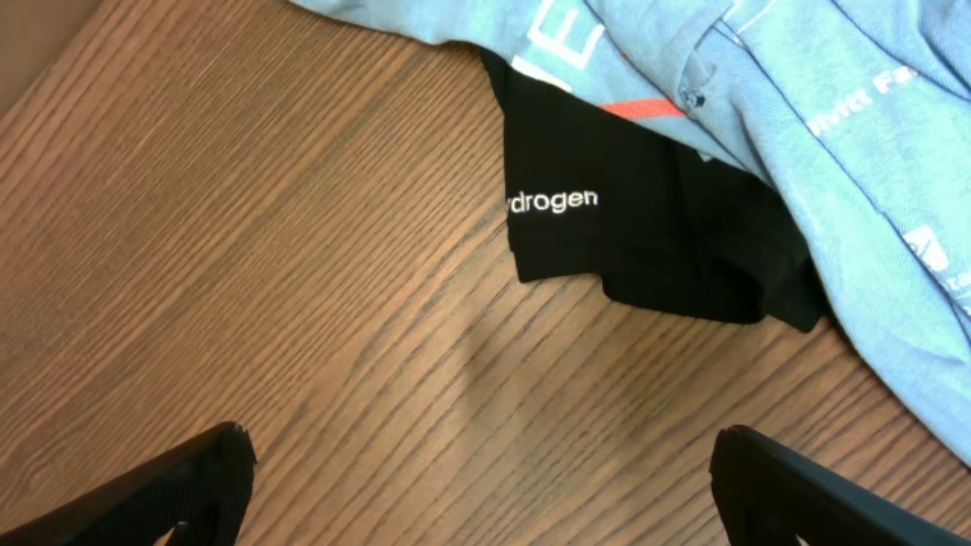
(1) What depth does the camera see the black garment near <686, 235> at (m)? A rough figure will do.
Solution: 0.21 m
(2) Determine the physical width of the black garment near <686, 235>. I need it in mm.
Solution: 69 mm
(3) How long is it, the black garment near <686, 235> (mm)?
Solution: 147 mm
